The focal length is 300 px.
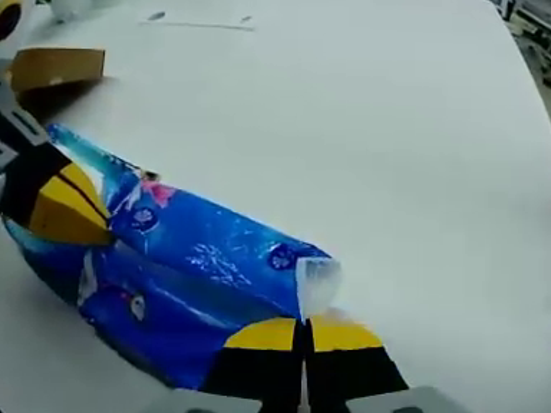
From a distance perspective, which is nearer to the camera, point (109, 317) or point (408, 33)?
point (109, 317)

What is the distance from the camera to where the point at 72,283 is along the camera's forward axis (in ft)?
0.646

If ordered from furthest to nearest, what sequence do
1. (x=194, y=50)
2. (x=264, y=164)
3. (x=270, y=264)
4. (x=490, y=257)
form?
(x=194, y=50) > (x=264, y=164) > (x=490, y=257) > (x=270, y=264)

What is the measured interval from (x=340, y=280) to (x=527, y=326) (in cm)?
15.2

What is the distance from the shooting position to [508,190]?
218mm

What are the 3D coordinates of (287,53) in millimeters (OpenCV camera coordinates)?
(13, -196, 353)

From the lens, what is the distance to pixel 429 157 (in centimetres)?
24.5

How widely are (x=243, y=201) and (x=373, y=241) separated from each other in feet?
0.334

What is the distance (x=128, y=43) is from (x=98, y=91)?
14.5 cm

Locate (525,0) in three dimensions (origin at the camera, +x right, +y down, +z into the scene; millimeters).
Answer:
(2114, -1741, 1439)

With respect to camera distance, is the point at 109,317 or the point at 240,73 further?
the point at 240,73

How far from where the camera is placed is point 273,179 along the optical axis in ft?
0.792

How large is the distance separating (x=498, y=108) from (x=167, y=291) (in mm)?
390

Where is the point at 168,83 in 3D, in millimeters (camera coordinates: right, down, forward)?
(-134, -147, 334)

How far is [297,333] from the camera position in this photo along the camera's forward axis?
103 millimetres

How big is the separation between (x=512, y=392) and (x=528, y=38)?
3.357 metres

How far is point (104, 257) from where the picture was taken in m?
0.149

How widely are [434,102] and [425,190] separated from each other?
5.16 inches

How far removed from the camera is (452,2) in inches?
20.19

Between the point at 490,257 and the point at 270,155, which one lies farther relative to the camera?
the point at 270,155

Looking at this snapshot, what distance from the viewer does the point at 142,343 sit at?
137 mm

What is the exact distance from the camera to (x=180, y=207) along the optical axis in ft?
0.492

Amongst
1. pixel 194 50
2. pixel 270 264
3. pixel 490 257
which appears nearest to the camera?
pixel 270 264
